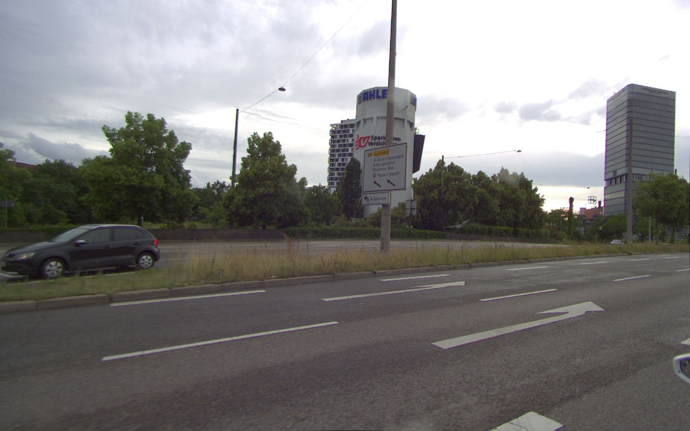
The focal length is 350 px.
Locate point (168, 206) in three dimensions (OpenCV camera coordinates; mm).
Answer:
(-14311, -867, 28188)

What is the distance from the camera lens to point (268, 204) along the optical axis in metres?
31.2

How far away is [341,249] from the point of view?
39.9ft

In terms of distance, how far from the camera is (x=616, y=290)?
7989 mm

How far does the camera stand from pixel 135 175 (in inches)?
981

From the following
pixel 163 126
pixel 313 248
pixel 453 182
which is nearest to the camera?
pixel 313 248

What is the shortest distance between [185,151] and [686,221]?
2558 inches

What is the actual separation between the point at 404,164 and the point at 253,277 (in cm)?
743

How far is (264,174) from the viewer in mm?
32258

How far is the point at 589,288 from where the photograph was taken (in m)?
8.32

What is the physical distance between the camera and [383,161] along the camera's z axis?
47.0 feet

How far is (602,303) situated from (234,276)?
313 inches

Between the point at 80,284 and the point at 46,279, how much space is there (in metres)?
1.58

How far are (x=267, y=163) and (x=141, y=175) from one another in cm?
965

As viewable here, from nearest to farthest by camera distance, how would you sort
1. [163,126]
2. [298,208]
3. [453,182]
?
[163,126] < [298,208] < [453,182]

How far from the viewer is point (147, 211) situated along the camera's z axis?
90.0ft

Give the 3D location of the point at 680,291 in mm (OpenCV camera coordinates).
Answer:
(7565, 1610, 8039)

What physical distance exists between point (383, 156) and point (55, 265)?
10.8 metres

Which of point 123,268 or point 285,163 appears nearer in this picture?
point 123,268

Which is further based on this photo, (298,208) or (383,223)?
(383,223)

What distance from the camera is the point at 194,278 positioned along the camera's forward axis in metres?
8.48

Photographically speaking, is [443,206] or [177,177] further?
[443,206]

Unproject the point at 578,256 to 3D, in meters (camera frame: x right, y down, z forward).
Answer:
(12.14, 1.94, 18.62)
